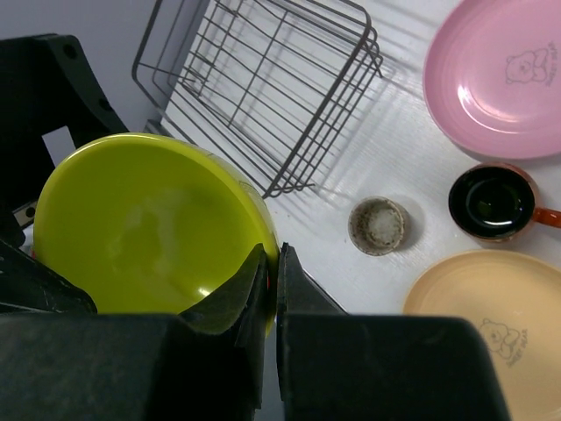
So how far away from us is the pink plate at (500, 74) in this picture?
(A) 23 centimeters
(B) 37 centimeters
(B)

Distance from camera: which is greater, point (301, 224) or point (375, 65)?
(A) point (375, 65)
(B) point (301, 224)
(B)

What depth does the camera see point (387, 192) at?
(A) 68 centimeters
(B) 152 centimeters
(C) 45 centimeters
(D) 101 centimeters
(C)

What's the depth of point (540, 371) in this frame?
(A) 53 centimeters
(B) 35 centimeters
(B)

dist the pink plate at (500, 74) to point (301, 224)?
(A) 16 centimeters
(B) 32 centimeters
(B)

the camera and point (301, 310) less than 6 centimeters apart?
(A) No
(B) Yes
(A)

